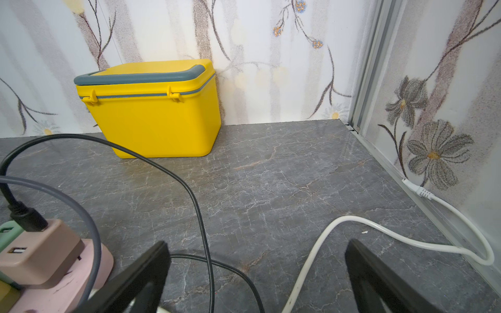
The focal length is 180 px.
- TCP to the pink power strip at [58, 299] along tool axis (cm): 2
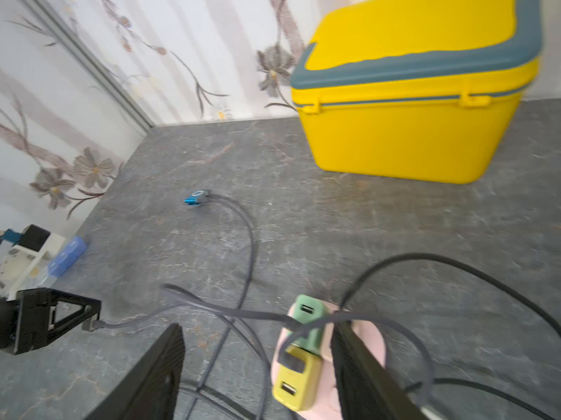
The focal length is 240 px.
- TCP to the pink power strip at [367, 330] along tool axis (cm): 9
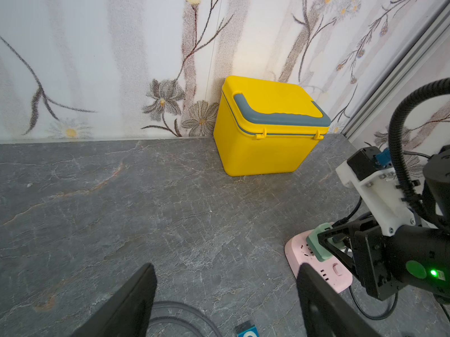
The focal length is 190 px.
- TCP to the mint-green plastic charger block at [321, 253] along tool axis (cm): 14
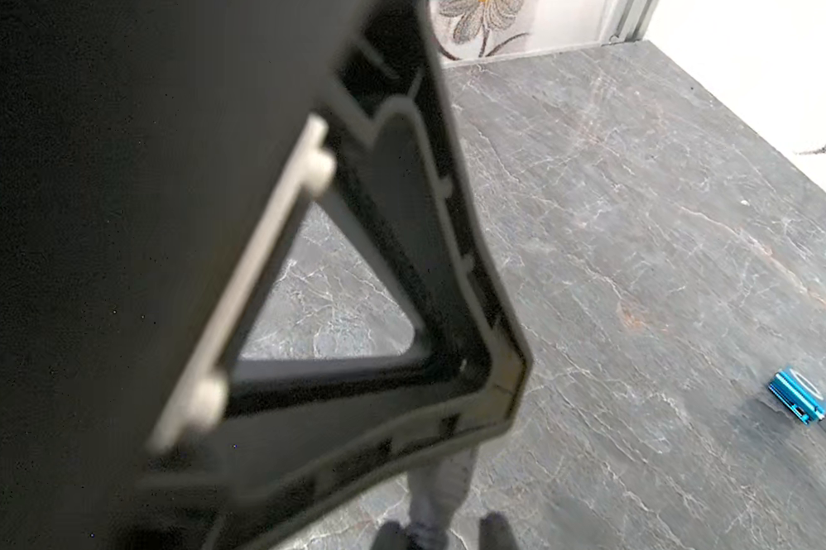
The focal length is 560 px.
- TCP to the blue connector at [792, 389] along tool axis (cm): 20
